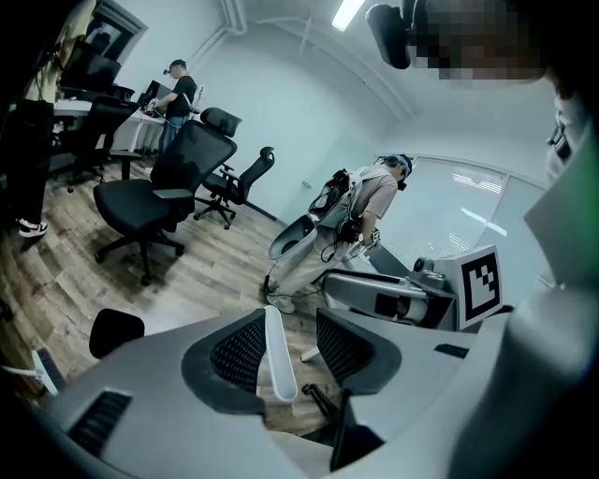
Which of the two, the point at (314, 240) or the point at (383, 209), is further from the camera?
The point at (314, 240).
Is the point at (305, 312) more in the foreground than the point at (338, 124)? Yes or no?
Yes.
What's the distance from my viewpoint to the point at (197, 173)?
~773 millimeters.
